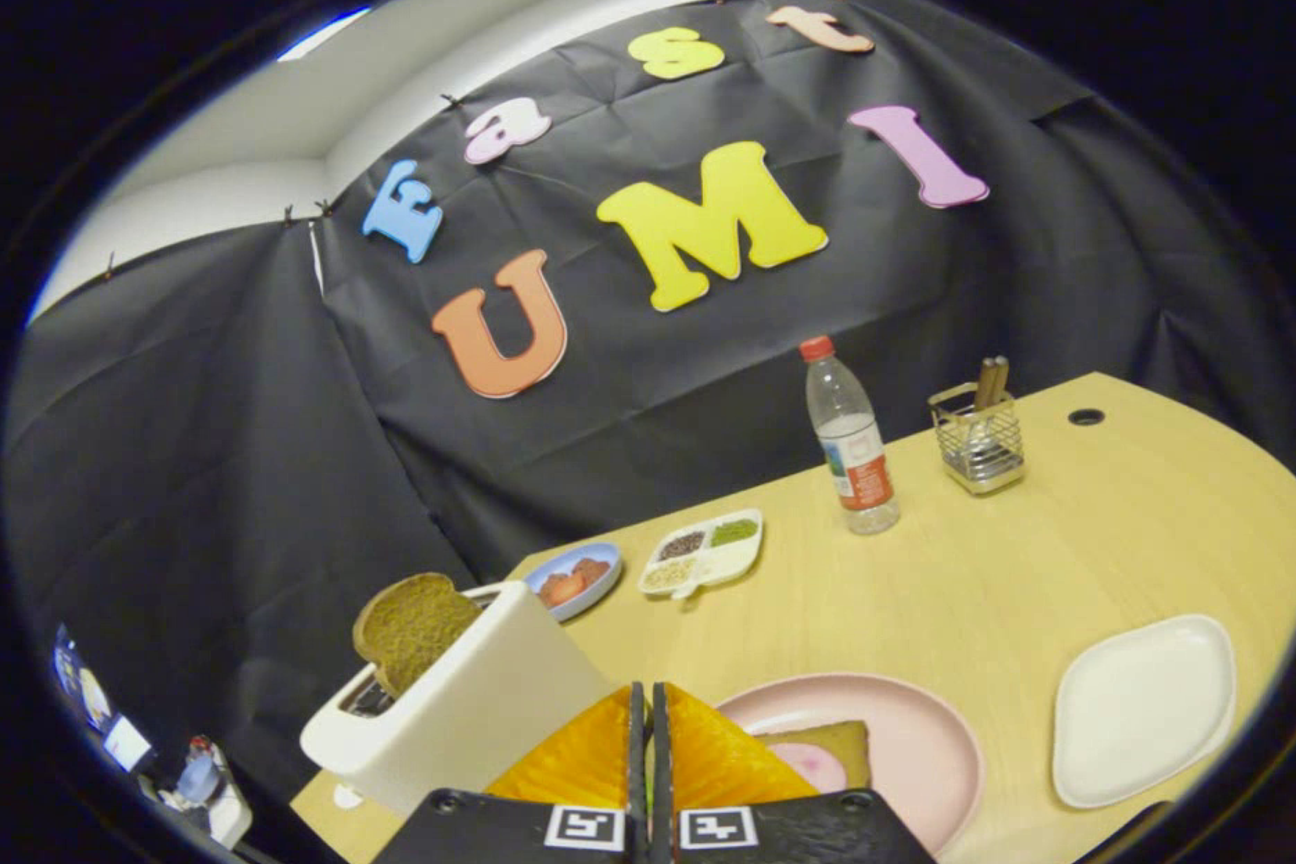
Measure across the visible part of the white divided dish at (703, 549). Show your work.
True size ≈ 17.1 cm
Opposite edges: (640, 578), (763, 534)
Apparent size = sqrt((763 - 640)^2 + (578 - 534)^2) = 131 px
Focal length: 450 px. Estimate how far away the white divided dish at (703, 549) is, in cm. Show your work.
Depth = focal length * true size / apparent size = 450 * 17.1 / 131 = 58.7 cm
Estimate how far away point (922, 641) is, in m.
0.28
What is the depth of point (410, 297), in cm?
86.1
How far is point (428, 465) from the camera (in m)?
0.98
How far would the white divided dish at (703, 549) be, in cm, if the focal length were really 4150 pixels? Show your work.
Depth = focal length * true size / apparent size = 4150 * 17.1 / 131 = 541.7 cm
